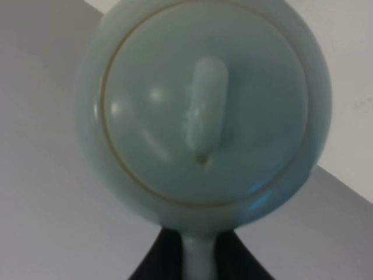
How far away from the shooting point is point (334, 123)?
0.28 meters

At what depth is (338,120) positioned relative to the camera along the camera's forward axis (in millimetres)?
274

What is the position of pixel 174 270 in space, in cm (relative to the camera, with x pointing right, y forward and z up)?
(-0.4, 9.1, -3.3)

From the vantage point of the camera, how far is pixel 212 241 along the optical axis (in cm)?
10.2

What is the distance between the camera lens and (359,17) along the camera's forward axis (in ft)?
0.59

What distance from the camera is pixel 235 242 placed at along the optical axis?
0.342 ft

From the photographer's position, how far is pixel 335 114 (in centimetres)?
26.7

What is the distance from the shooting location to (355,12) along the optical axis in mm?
177

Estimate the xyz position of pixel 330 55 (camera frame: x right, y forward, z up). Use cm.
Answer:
(8.4, 21.3, 5.2)

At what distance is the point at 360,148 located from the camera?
0.976ft

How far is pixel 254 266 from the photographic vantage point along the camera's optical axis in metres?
0.09
